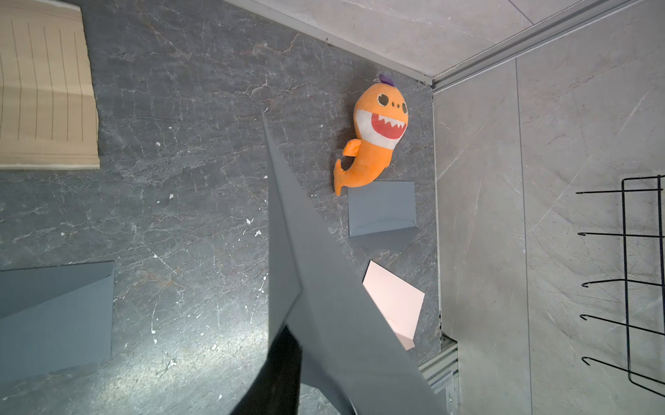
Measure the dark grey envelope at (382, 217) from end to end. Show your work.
Actual size ≈ 14.9 cm
Opposite edges: (382, 181), (383, 248)
Size in the image = sqrt((383 - 382)^2 + (248 - 181)^2) = 67 px
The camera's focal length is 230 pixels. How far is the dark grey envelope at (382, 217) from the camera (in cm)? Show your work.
Distance = focal length * actual size / size in the image = 230 * 14.9 / 67 = 51.1 cm
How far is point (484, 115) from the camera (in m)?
0.633
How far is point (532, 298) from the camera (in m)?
0.545
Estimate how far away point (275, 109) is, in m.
0.415
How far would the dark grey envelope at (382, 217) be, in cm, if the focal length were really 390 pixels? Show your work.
Distance = focal length * actual size / size in the image = 390 * 14.9 / 67 = 86.7 cm
